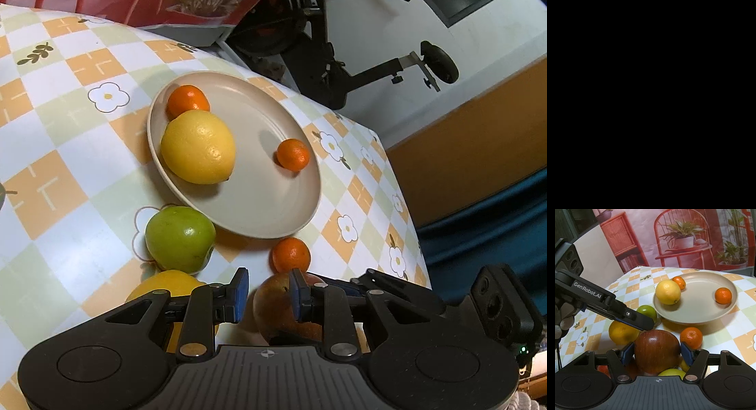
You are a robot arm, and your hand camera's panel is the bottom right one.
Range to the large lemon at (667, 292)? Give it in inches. 9.4 in
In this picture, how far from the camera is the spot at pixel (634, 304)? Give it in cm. 33.2 cm
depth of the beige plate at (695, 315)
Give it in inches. 8.6 in
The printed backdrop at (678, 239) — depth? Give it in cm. 71.4 cm
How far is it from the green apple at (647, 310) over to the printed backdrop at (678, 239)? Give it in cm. 72.8 cm
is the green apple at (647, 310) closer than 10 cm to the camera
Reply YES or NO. NO
